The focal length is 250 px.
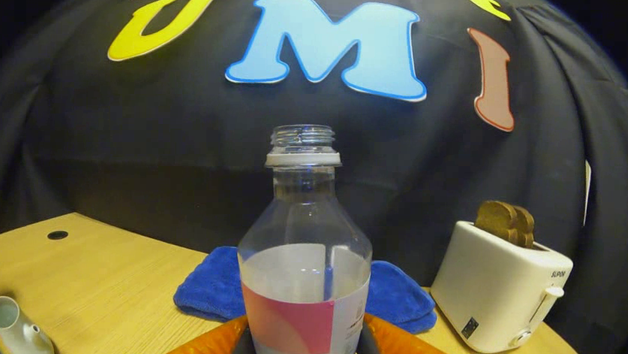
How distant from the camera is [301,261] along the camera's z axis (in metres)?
0.074

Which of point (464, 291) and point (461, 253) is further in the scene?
point (461, 253)

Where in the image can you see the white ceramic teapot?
(18, 332)

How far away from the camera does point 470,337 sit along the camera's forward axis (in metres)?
0.183

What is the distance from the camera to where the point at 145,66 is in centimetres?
37.1

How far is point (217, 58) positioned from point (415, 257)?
1.918 ft

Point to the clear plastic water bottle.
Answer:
(304, 268)

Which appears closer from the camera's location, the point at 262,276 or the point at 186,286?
the point at 262,276

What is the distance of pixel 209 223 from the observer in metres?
0.401

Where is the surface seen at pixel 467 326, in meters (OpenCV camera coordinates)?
(0.210, 0.207, 0.202)

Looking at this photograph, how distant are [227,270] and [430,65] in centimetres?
56.5

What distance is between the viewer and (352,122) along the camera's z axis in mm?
397

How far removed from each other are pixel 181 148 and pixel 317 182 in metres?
0.394

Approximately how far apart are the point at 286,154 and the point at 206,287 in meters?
0.256

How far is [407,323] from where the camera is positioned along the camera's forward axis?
231 mm

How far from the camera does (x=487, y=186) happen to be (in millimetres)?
411

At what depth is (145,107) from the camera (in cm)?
38.1

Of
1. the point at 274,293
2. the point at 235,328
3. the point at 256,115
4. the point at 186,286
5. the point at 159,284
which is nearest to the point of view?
the point at 274,293

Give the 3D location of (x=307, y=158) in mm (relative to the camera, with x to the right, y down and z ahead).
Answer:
(-2, -7, 86)
